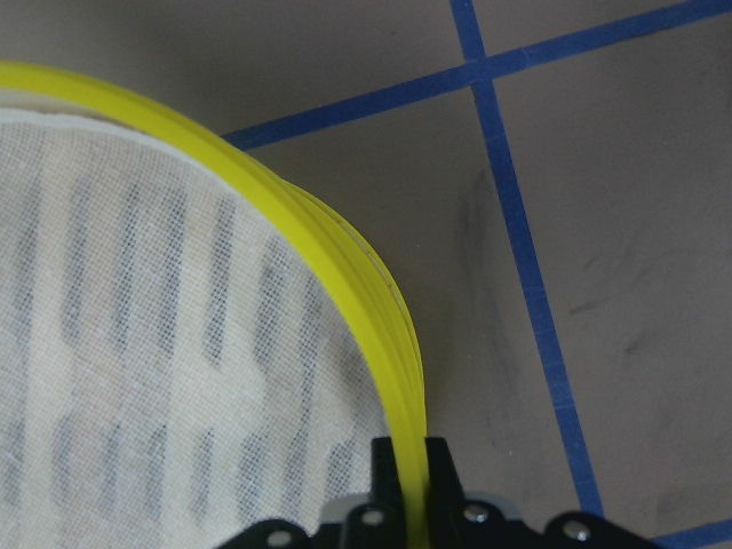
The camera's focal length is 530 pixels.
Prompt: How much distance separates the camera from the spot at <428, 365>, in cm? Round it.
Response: about 25 cm

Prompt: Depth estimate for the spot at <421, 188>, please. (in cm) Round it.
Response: about 25 cm

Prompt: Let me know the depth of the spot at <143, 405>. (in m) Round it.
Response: about 0.19 m

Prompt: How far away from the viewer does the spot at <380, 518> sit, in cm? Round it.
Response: about 11 cm

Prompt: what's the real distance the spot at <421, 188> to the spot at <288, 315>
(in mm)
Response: about 103 mm

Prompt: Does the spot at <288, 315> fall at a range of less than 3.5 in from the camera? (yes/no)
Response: no

